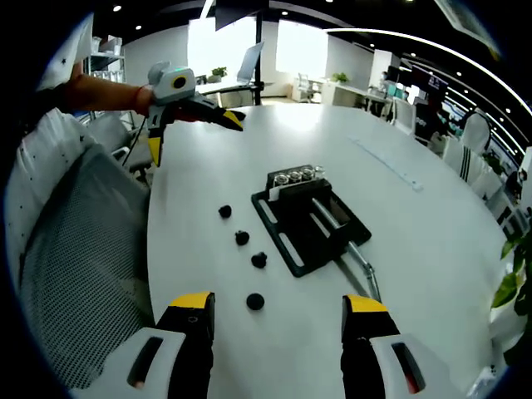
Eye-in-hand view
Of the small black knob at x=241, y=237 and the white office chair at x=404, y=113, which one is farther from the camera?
The white office chair
